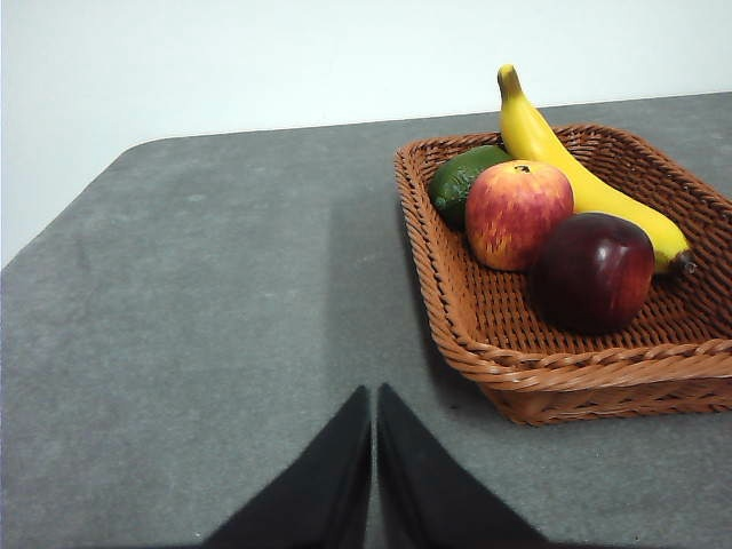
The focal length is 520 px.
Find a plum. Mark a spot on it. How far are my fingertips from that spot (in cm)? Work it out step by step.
Where the fingertips would meet: pixel (378, 400), depth ≈ 12.3 cm
Plum: pixel (591, 271), depth ≈ 26.5 cm
Forward = object depth − fingertip depth = 26.5 − 12.3 = 14.2 cm
Right of the fingertips ≈ 11.0 cm
Down from the fingertips ≈ -3.2 cm
Total distance = √(forward² + right² + down²) = √(14.2² + 11.0² + (-3.2)²) = 18.2 cm
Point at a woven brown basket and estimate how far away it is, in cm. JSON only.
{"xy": [538, 366], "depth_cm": 20.9}
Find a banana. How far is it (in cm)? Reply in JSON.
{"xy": [578, 172], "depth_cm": 37.8}
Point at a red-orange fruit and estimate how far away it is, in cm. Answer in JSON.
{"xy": [517, 213], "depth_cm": 31.8}
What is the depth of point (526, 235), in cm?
32.3
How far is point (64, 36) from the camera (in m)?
0.62
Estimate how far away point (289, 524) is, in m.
0.07
